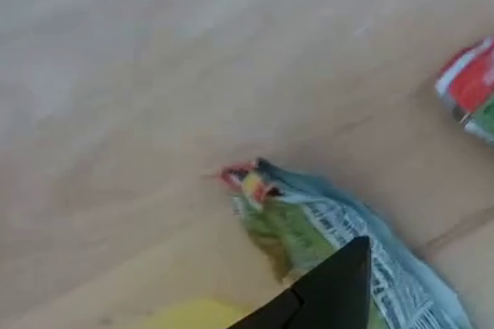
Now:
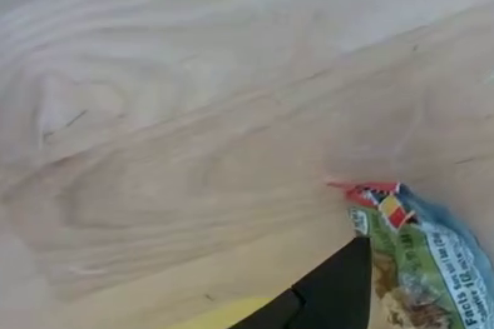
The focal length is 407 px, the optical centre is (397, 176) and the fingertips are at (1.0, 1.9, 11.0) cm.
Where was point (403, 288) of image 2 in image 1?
[298, 269]
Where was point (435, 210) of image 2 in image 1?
[314, 182]
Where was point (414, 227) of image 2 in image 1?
[282, 200]
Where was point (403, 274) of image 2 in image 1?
[294, 255]
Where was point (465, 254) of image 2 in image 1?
[354, 221]
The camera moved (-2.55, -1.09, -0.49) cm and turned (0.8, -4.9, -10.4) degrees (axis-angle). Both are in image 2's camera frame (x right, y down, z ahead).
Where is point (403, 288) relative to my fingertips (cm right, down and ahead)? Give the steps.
Match in image 1: (298, 269)
Lens distortion: small
With the camera's turn undone = (298, 269) rotated by (-0.8, 4.9, 10.4) degrees = (318, 257)
Shift in x = 318 - 403 = -85 px
Pixels from centre = 318 - 397 = -79 px
Depth = (focal length × move right - pixels from centre × move ahead) / shift = (407 × (-2.55) - (-79) × (-0.49)) / (-85) = (-1037.85 - 38.71) / (-85) = -1076.56 / (-85) = 12.7 cm
Right of the camera = (x - centre x) × depth / focal length = (403 - 397) × 12.7 / 407 = 0.2 cm
Down from the camera = (y - centre y) × depth / focal length = (288 - 176) × 12.7 / 407 = 3.5 cm
Offset = (right, down, depth) - fingertips = (0.2, 3.5, 12.7) - (1.0, 1.9, 11.0) = (-0.8, 1.6, 1.7) cm
If I closed now, would that point be between the fingertips? no
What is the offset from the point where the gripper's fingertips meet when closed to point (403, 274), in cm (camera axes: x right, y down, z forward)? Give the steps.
Match in image 1: (294, 255)
Lens distortion: small
With the camera's turn undone = (294, 255) rotated by (-0.8, 4.9, 10.4) degrees = (317, 243)
Shift in x = 317 - 403 = -86 px
Pixels from centre = 317 - 397 = -80 px
Depth = (focal length × move right - pixels from centre × move ahead) / shift = (407 × (-2.55) - (-80) × (-0.49)) / (-86) = (-1037.85 - 39.2) / (-86) = -1077.05 / (-86) = 12.5 cm
Right of the camera = (x - centre x) × depth / focal length = (403 - 397) × 12.5 / 407 = 0.2 cm
Down from the camera = (y - centre y) × depth / focal length = (274 - 176) × 12.5 / 407 = 3.0 cm
Offset = (right, down, depth) - fingertips = (0.2, 3.0, 12.5) - (1.0, 1.9, 11.0) = (-0.8, 1.1, 1.5) cm
If I closed now, would that point be between the fingertips? maybe
